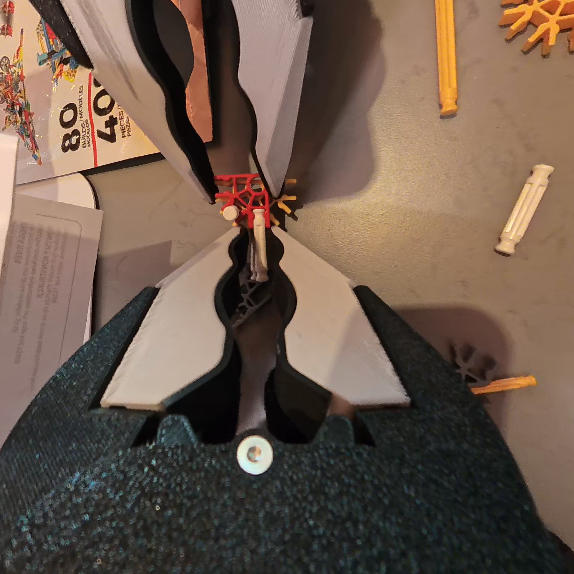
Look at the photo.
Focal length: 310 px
Which one is farther, camera-wise: the red connector at (244, 198) or pixel (176, 75)? Answer: The red connector at (244, 198) is more distant.
Which one is farther, camera-wise: pixel (527, 295) or pixel (231, 269)? Answer: Pixel (527, 295) is more distant.
Which one is farther, camera-wise: pixel (44, 467) or the white rod at (259, 240)? Answer: The white rod at (259, 240) is more distant.
